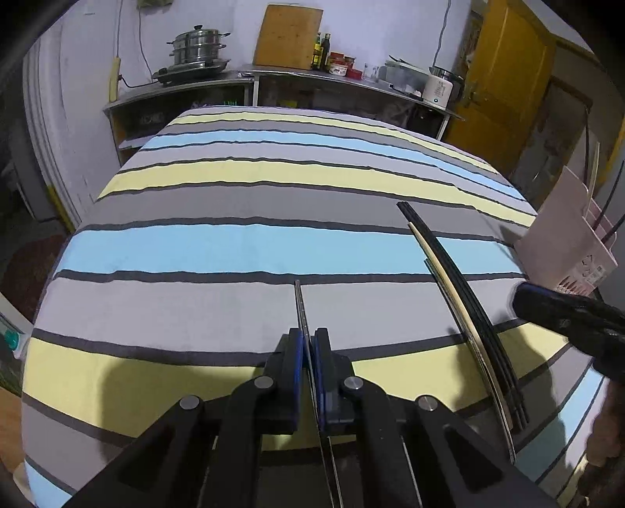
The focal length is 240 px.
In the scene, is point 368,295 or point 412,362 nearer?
point 412,362

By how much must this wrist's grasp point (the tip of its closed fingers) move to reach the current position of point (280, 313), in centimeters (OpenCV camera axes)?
(-1.6, -1.2, 0.2)

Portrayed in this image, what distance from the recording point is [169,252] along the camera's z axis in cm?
14.4

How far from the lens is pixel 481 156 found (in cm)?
121.9

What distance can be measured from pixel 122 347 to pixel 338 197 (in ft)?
0.669

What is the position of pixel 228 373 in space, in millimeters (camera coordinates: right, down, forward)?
(-41, 50, 108)

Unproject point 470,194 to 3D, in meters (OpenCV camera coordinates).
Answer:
(0.237, -0.116, 0.282)

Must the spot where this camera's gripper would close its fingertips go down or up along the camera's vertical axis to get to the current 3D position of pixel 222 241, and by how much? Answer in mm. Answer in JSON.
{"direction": "up", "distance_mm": 56}

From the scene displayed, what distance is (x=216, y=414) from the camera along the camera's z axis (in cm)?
6.5

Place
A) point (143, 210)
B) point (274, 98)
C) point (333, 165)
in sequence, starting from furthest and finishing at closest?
1. point (274, 98)
2. point (333, 165)
3. point (143, 210)

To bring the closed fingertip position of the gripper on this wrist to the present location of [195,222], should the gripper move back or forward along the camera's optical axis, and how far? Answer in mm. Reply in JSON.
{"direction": "forward", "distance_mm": 33}

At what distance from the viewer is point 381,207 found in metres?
0.210

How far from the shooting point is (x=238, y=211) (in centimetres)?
17.7

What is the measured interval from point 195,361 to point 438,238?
21.5 cm

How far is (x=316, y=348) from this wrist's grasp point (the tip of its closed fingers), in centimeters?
2.7

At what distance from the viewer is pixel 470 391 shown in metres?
0.115

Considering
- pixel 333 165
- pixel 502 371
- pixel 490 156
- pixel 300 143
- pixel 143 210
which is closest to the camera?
pixel 502 371

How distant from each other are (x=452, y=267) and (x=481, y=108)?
1557 millimetres

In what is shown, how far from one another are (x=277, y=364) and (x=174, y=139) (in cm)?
32.4

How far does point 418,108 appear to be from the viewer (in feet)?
3.860

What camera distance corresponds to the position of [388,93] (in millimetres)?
832

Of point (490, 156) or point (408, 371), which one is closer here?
point (408, 371)

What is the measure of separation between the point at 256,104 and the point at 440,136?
3.211ft

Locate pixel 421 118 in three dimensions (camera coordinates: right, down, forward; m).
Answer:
(0.739, -1.022, 1.213)

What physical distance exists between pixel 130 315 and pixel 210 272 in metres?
0.059

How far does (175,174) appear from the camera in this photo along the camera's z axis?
20.0 centimetres
